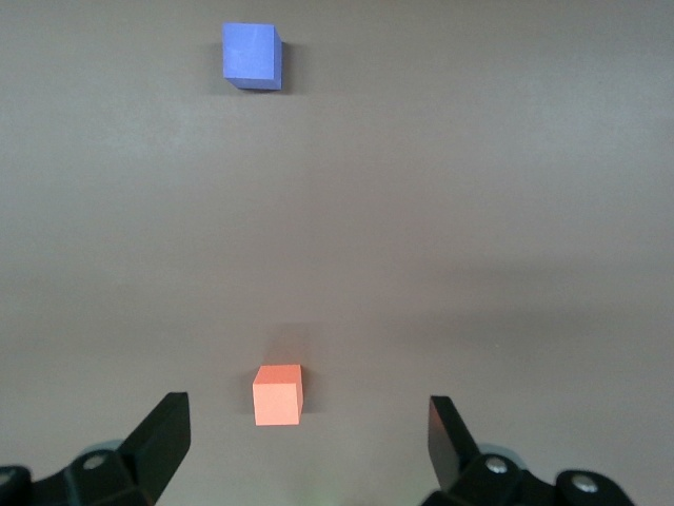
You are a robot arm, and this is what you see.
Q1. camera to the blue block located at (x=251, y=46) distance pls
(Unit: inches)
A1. 18.6 inches.

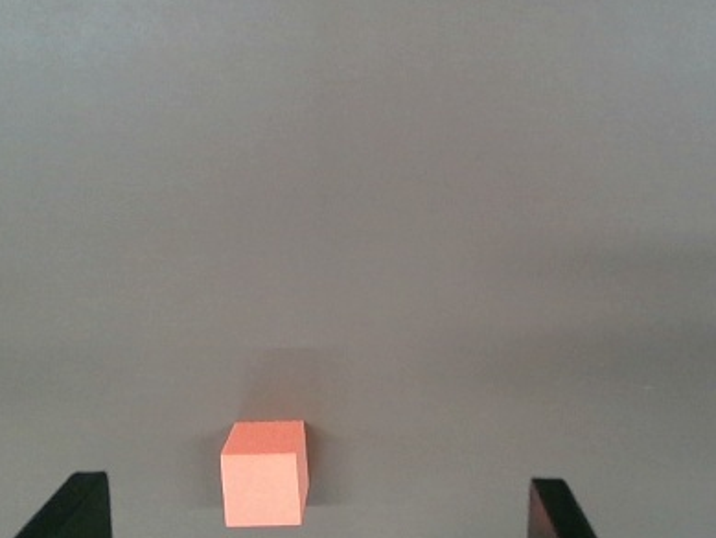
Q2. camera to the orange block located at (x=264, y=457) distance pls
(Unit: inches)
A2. 22.1 inches.

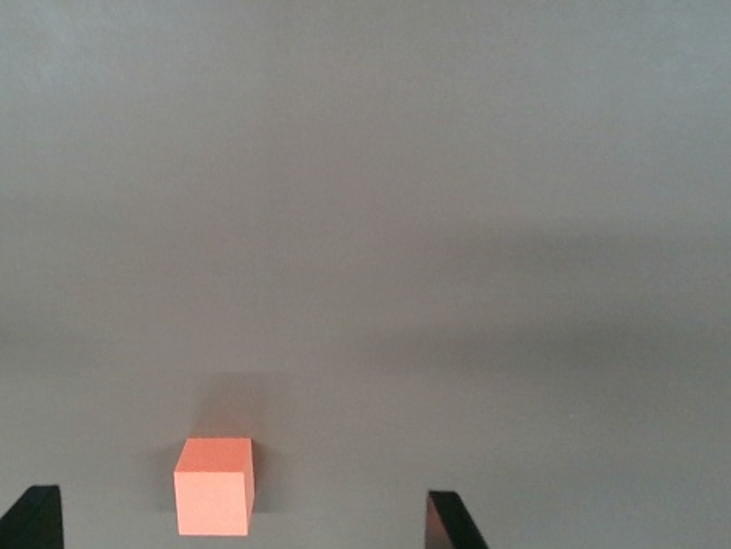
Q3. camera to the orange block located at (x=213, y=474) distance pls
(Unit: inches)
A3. 20.8 inches.

